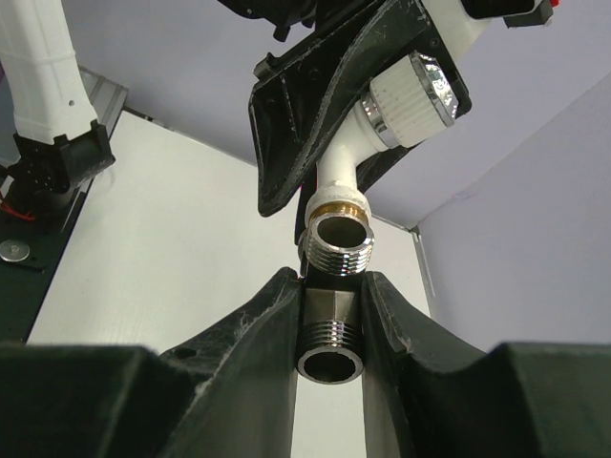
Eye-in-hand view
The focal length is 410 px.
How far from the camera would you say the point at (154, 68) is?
about 0.726m

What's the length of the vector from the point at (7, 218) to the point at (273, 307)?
about 0.554m

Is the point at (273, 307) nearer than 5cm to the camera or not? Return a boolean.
false

